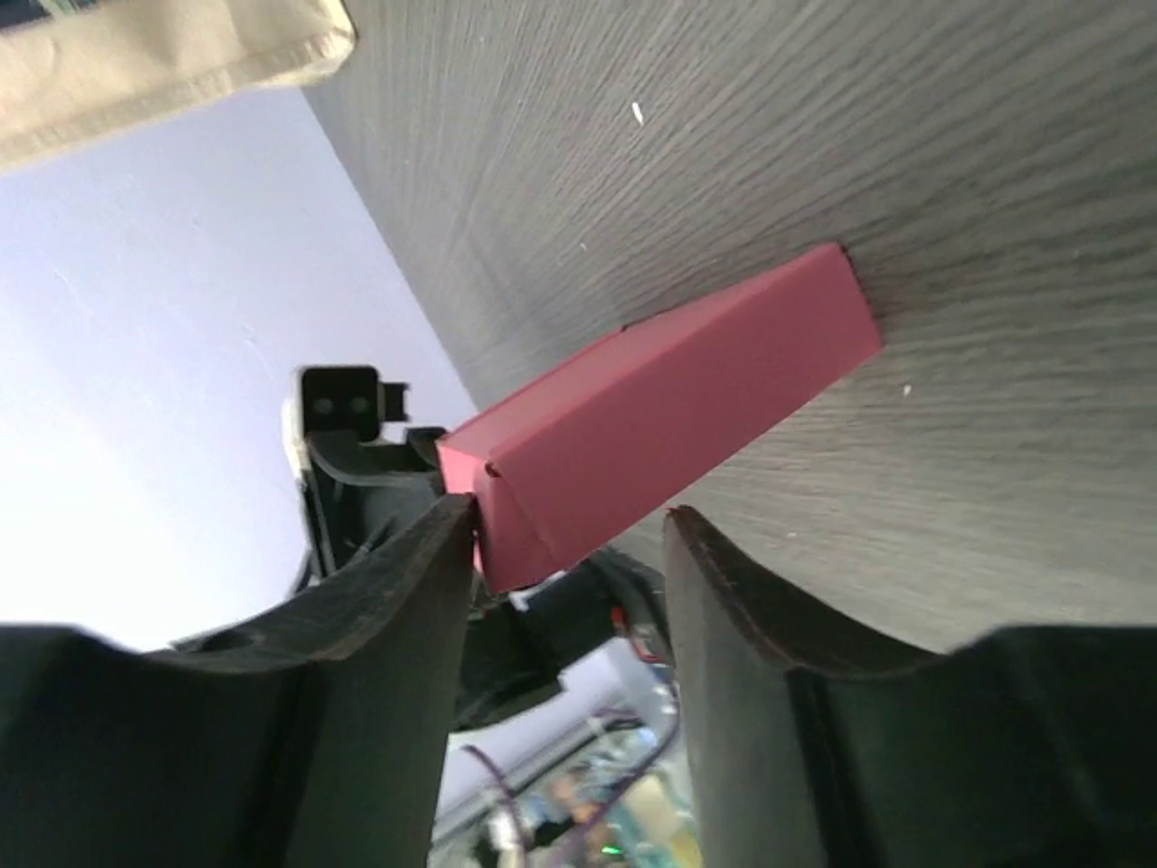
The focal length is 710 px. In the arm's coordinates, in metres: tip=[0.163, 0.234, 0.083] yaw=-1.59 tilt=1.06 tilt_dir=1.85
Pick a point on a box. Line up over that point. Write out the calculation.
Box: at (617, 429)
Going straight down, the gripper lands at: (828, 376)
Offset right in the picture ≈ -0.004 m
Offset up in the picture ≈ 0.024 m (measured parallel to the ground, though from here the point appears below the landing spot)
Picture right, in the arm's axes = (cos(yaw), sin(yaw)) = (cos(-1.59), sin(-1.59)) = (-0.019, -1.000)
Picture up, in the arm's axes = (-sin(yaw), cos(yaw)) = (1.000, -0.019)
Move = offset right × picture right + offset up × picture up = -0.004 × (-0.019, -1.000) + 0.024 × (1.000, -0.019) = (0.024, 0.004) m
Goal = tip + move = (0.163, 0.234) + (0.024, 0.004) = (0.187, 0.238) m
Distance to move = √(0.024² + 0.004²) = 0.024 m
Lined up before the move (within 0.02 m)? 0.024 ≥ 0.02, so no
